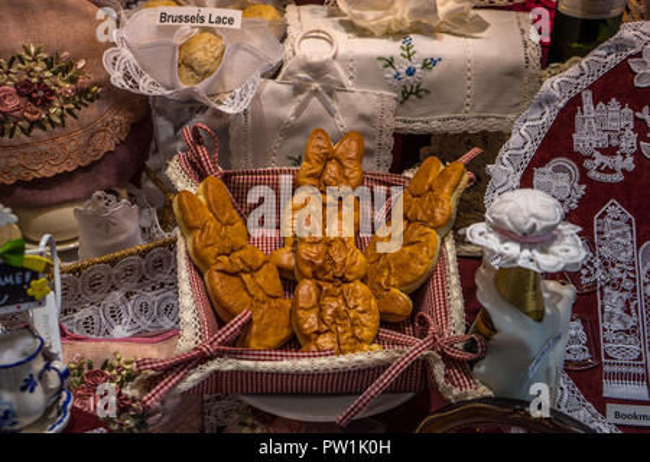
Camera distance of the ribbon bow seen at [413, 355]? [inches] 35.6 inches
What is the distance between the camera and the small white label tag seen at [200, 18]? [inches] 43.2 inches
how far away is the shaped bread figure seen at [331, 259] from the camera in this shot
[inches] 40.2 inches
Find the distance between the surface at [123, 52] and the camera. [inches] 42.7 inches
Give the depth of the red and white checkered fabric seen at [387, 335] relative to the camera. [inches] 38.2 inches
